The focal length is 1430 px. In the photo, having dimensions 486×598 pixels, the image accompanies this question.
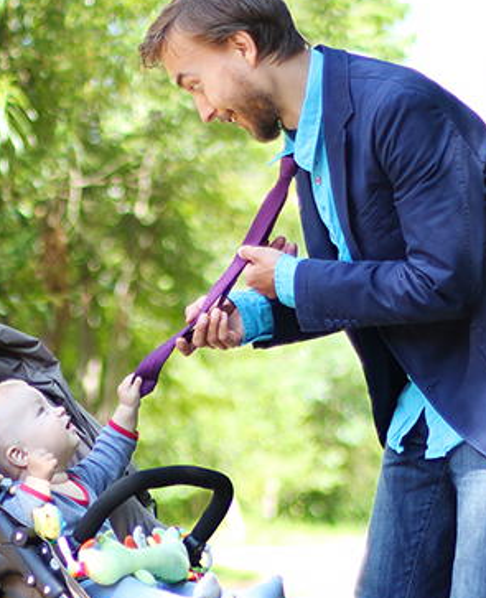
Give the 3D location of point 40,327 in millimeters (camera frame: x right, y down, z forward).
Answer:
(-1923, 264, 13504)

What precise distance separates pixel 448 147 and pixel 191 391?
19.3 metres

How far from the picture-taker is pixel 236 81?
11.2 feet

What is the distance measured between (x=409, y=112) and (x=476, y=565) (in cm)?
102

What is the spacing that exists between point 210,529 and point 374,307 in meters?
0.87

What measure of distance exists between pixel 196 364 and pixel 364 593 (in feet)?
61.7

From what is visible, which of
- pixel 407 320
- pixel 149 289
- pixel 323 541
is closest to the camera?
pixel 407 320

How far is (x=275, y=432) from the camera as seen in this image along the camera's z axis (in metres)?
31.4

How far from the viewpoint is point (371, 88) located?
130 inches

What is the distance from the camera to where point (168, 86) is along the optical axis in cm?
1188

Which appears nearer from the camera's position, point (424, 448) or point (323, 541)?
point (424, 448)

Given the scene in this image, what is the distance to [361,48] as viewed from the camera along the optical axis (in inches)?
477

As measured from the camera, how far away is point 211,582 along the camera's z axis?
320cm

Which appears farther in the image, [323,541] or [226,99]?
[323,541]

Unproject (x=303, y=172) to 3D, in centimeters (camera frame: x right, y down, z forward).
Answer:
(14, -30, 344)

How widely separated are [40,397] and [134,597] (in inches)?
29.0

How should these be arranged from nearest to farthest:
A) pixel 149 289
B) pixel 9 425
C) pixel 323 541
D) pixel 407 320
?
1. pixel 407 320
2. pixel 9 425
3. pixel 149 289
4. pixel 323 541

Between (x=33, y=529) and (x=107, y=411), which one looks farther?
(x=107, y=411)

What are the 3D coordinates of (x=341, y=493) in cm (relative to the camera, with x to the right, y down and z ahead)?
(269, 527, 3856)

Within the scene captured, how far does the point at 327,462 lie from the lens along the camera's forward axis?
114 ft

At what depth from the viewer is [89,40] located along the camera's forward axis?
10.1 meters

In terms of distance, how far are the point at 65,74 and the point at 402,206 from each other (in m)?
6.93

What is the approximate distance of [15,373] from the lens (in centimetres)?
414
